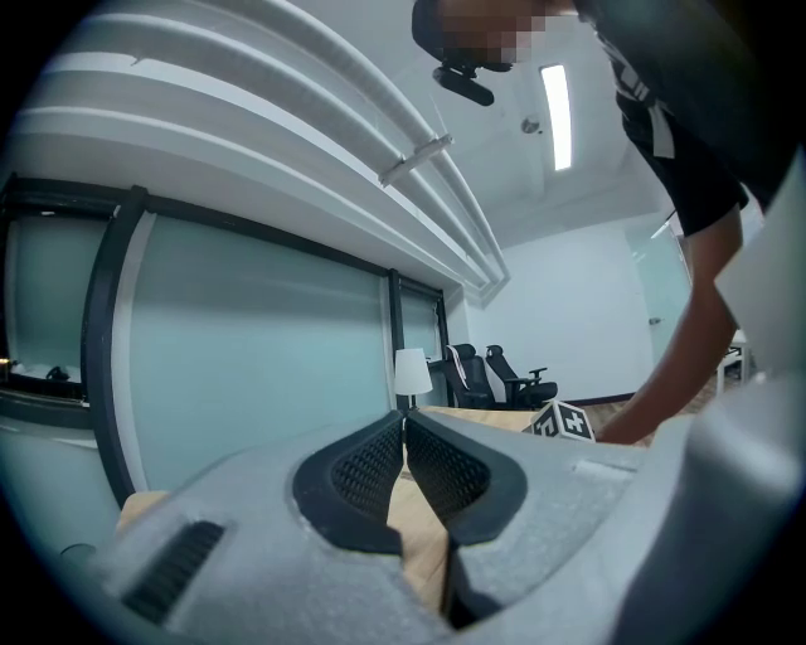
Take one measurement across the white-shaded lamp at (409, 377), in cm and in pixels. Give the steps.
True size ≈ 13.9 cm
Edges: (394, 377), (430, 377)
Size in pixels = 430 - 394 = 36 px
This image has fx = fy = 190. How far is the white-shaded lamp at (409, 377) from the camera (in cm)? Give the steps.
Depth = focal length · true size / size in pixels = 190 · 13.9 / 36 = 73.4 cm
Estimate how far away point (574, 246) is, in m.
2.017
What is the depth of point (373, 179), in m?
0.888
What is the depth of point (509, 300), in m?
2.582
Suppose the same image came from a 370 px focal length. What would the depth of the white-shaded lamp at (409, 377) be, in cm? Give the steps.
Depth = focal length · true size / size in pixels = 370 · 13.9 / 36 = 142.9 cm
